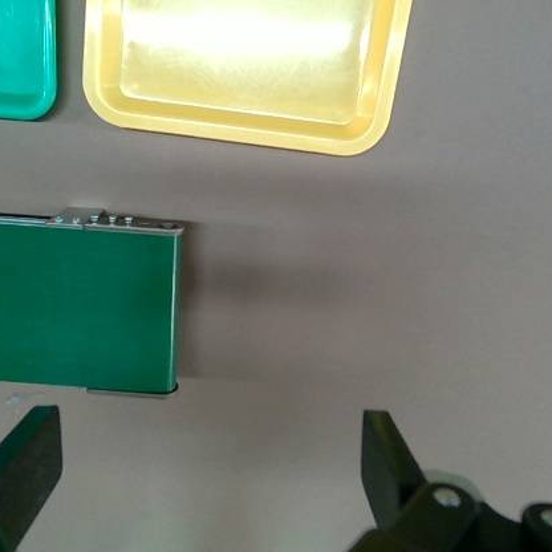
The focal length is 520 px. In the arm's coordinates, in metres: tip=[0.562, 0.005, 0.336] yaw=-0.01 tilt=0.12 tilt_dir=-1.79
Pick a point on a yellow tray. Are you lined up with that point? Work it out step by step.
Yellow tray: pixel (242, 28)
Spot straight below the gripper: (244, 215)
Gap right in the image ≈ 0.000 m
Gap up in the image ≈ 0.170 m
Image right, in the arm's axes = (cos(yaw), sin(yaw)) = (cos(-0.01), sin(-0.01)) = (1.000, -0.010)
Image up, in the arm's axes = (-sin(yaw), cos(yaw)) = (0.010, 1.000)
Move = gap right · image right + gap up · image up = 0.000 · (1.000, -0.010) + 0.170 · (0.010, 1.000) = (0.002, 0.170) m
Target = tip + move = (0.562, 0.005) + (0.002, 0.170) = (0.564, 0.175) m
Length of the move = √(0.002² + 0.170²) = 0.170 m
Lined up (within 0.02 m)? 0.170 ≥ 0.02, so no
